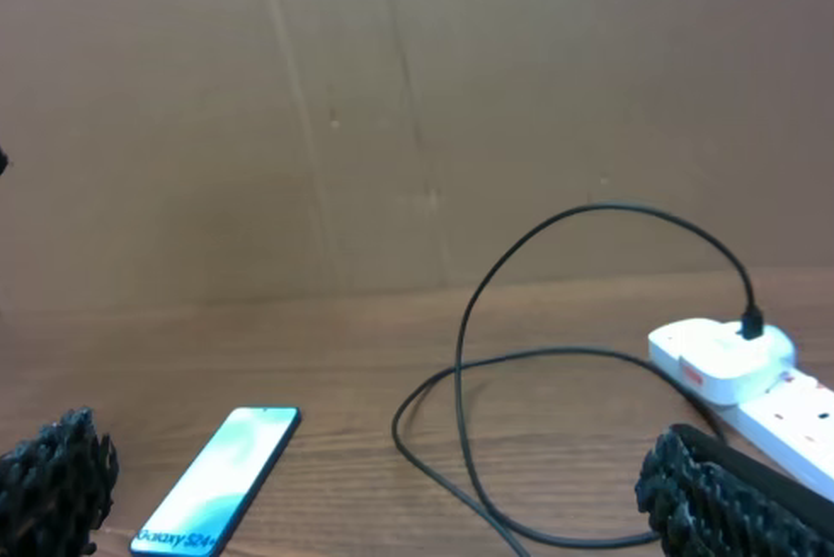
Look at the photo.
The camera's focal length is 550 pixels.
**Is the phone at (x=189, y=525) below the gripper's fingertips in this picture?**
Yes.

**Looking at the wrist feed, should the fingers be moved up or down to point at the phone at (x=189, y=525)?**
It has to go down to point at the phone at (x=189, y=525).

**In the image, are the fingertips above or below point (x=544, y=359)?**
In the image, the fingertips are below point (x=544, y=359).

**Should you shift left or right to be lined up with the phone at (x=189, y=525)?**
left

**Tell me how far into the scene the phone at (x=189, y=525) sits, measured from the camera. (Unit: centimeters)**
About 41 cm.

